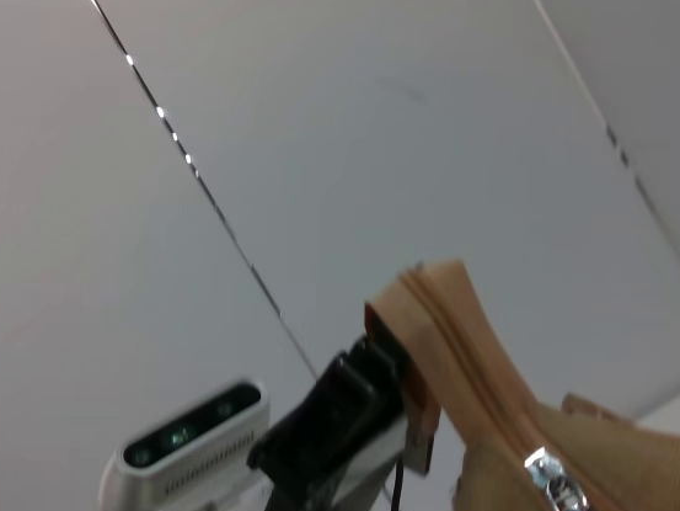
depth to the surface at (x=27, y=147): 28.6 inches
the surface at (x=444, y=8) z-depth: 30.6 inches
camera-to-surface at (x=450, y=467) distance: 30.3 inches
measured distance the surface at (x=635, y=166) to the surface at (x=471, y=193): 7.1 inches
